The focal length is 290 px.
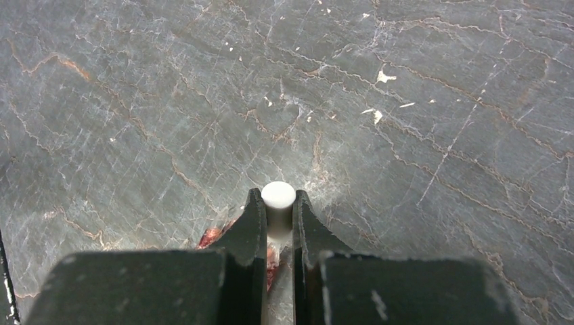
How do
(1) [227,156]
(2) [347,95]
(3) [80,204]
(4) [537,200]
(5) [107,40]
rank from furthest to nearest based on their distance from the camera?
(5) [107,40] > (3) [80,204] > (1) [227,156] > (2) [347,95] > (4) [537,200]

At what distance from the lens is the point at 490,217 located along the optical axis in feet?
0.466

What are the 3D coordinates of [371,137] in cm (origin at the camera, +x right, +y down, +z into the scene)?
(5.0, -1.5, 17.2)

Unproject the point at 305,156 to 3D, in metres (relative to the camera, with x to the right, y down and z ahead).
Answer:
(0.013, -0.005, 0.184)

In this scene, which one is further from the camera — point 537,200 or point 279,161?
point 279,161

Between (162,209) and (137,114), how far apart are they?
0.295 ft

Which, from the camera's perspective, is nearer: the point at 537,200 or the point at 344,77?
the point at 537,200

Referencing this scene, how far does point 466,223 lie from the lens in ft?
0.477

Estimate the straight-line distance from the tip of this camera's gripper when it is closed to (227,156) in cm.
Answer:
7.2

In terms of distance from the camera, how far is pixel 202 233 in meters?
0.201

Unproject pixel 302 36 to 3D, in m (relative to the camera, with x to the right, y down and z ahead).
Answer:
(0.012, -0.088, 0.203)

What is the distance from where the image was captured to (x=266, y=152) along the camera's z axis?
195 mm

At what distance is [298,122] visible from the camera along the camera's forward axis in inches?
7.51

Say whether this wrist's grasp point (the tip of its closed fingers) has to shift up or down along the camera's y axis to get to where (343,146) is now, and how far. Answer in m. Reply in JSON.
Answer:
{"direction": "up", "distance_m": 0.027}

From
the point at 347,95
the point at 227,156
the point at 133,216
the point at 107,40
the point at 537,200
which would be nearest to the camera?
the point at 537,200

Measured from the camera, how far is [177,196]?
216 millimetres

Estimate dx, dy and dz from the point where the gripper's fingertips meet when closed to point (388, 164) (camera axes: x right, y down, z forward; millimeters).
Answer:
(59, -16, 15)

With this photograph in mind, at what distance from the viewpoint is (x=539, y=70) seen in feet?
0.481

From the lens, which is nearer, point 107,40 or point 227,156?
point 227,156

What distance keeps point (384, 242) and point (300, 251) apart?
0.096 meters

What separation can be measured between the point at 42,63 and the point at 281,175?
320mm

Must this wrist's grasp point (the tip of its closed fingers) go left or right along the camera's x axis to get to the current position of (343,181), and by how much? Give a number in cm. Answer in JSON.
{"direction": "right", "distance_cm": 3.6}

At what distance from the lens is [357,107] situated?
0.584ft

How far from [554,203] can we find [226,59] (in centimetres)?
21.6

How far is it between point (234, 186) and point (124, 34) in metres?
0.199

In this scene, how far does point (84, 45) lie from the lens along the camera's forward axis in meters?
0.299

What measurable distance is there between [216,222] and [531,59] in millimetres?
201
